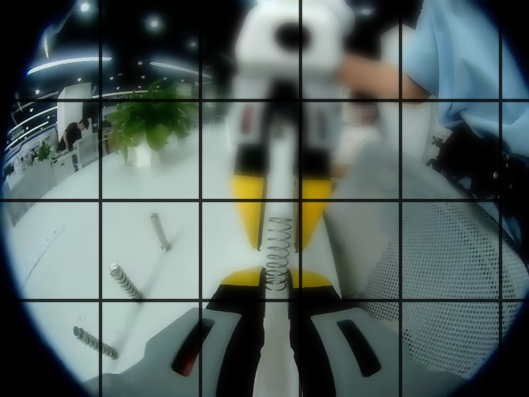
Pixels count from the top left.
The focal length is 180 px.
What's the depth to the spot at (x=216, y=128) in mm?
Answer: 1351 mm
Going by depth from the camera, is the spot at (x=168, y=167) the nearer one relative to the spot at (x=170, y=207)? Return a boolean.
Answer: false
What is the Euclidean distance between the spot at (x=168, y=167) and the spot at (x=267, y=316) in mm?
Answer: 534 mm
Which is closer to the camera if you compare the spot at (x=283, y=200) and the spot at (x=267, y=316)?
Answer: the spot at (x=267, y=316)
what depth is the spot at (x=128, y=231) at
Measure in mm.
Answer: 228 mm
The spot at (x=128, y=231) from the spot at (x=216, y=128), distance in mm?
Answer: 1295 mm
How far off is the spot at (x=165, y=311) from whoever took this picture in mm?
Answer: 129 mm
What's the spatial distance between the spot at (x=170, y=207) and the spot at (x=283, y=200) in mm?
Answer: 233 mm
